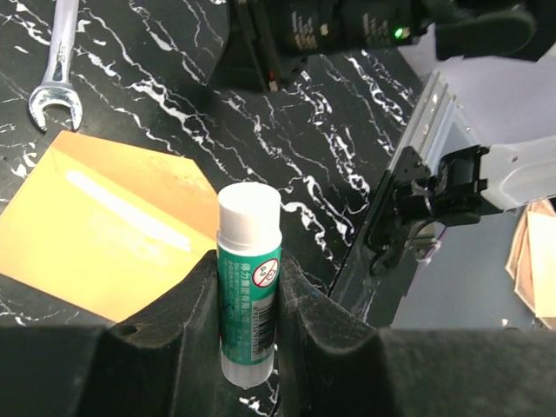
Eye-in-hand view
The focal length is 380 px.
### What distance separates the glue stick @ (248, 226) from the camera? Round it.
Approximately 0.10 m.

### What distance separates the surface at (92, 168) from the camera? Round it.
Approximately 0.33 m.

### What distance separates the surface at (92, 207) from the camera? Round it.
Approximately 0.32 m.

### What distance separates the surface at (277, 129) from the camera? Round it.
Approximately 0.47 m.

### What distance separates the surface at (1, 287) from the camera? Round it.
Approximately 0.28 m.

